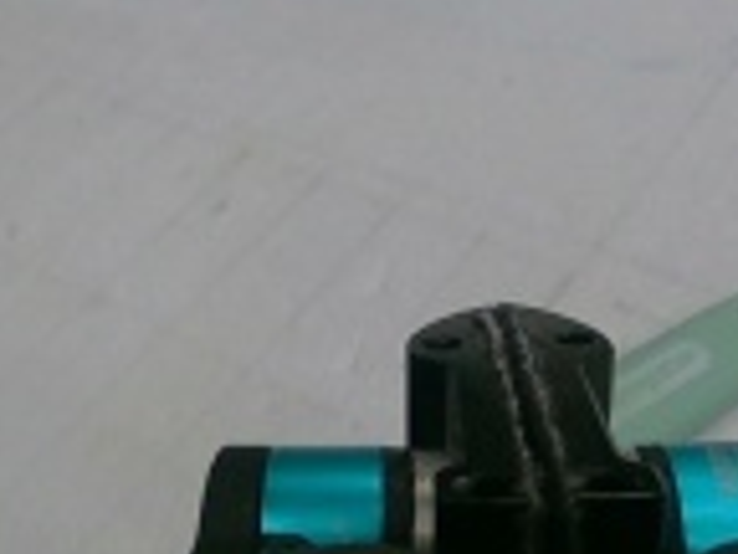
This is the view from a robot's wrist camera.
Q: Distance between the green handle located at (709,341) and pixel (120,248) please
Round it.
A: 12 centimeters
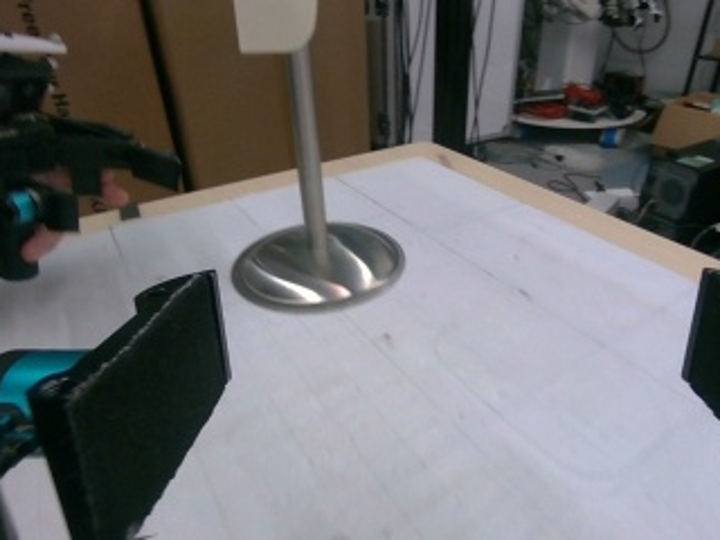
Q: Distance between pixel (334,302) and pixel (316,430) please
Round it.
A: 12 centimeters
